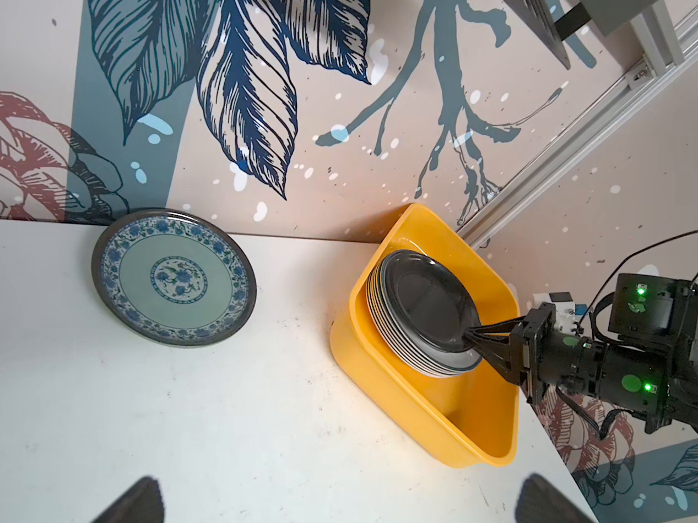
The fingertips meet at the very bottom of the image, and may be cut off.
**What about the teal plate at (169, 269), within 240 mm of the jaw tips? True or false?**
false

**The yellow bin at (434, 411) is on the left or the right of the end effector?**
Aligning the TCP with the yellow bin requires a shift to the right.

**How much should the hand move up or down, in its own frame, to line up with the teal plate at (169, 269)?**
In the gripper frame, the vertical correction needed to align with the teal plate at (169, 269) is 70 mm down.

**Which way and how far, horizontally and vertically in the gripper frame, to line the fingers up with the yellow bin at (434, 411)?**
Aligning the claw with the yellow bin at (434, 411) in the gripper frame takes 100 mm right and 188 mm down.

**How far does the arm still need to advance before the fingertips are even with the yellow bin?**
The forward distance from the fingertips along the gripper's pointing direction to the yellow bin is 215 mm.

